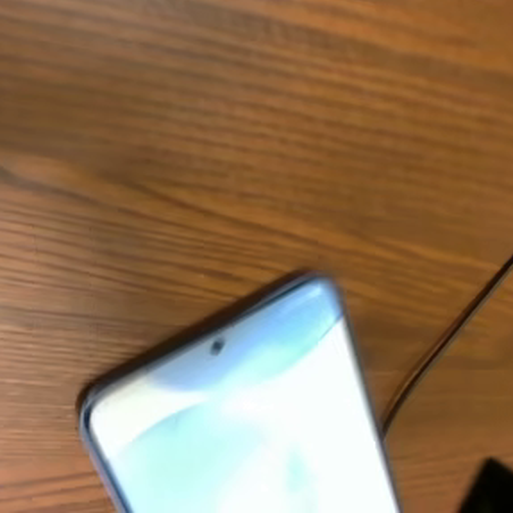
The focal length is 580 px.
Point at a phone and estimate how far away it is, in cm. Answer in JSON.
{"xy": [227, 424], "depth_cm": 34.4}
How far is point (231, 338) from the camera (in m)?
0.322
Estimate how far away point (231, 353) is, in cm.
32.5
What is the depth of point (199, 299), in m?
0.307
